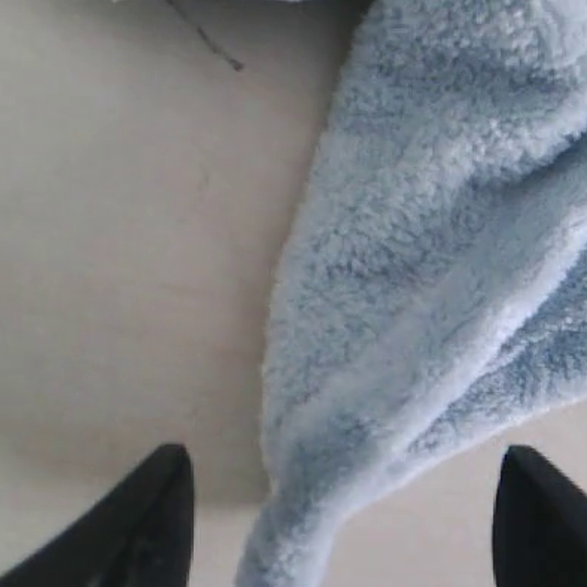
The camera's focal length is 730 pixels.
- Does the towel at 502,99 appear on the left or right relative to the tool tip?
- My answer: right.
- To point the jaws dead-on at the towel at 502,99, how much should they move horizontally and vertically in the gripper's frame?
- Move the gripper 1.2 in to the right and 2.3 in up.
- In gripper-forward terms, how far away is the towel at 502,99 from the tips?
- The towel at 502,99 is 1.8 in ahead.
